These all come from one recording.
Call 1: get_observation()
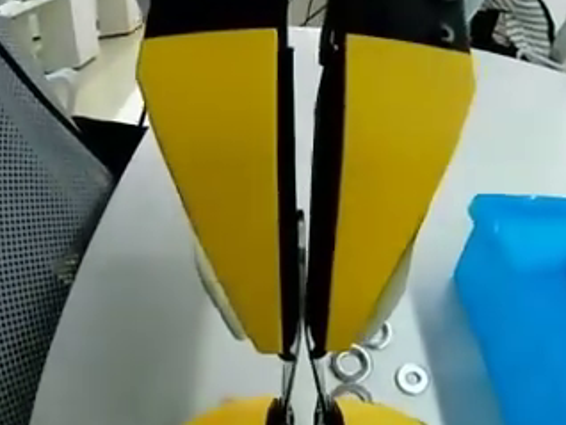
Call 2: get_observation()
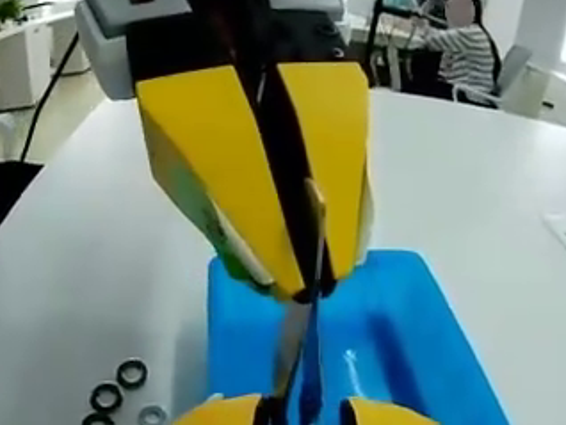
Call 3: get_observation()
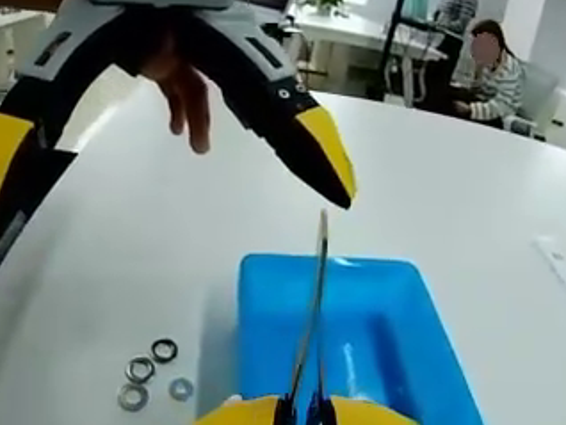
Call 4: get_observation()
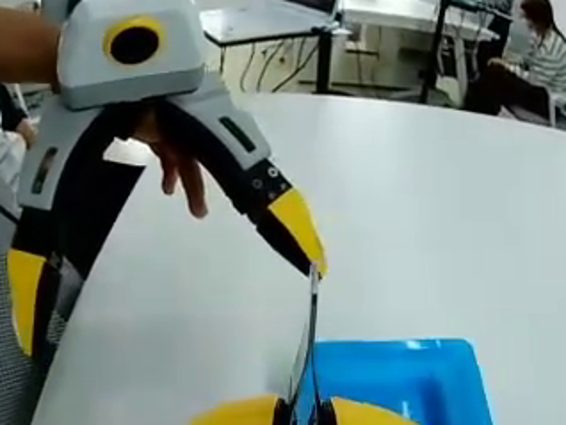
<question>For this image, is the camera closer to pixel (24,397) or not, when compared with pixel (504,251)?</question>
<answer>yes</answer>
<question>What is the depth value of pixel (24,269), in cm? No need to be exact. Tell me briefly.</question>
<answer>Roughly 15 centimeters from the viewpoint.</answer>
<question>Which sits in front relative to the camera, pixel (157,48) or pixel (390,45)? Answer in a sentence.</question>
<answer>Pixel (157,48) is in front.</answer>
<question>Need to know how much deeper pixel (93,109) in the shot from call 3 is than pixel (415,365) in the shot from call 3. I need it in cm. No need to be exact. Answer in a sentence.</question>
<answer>I'd say 215 centimeters.</answer>
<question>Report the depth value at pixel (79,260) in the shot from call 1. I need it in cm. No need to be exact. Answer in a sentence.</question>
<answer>It's about 23 centimeters away.</answer>
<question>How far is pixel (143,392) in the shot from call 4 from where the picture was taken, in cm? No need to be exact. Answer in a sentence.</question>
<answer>Pixel (143,392) in the shot from call 4 sits about 25 centimeters away.</answer>
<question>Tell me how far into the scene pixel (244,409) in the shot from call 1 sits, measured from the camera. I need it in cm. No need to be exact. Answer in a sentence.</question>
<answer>It's about 9 centimeters away.</answer>
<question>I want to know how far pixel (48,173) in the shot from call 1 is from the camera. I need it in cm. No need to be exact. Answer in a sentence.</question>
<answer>Pixel (48,173) in the shot from call 1 sits about 21 centimeters away.</answer>
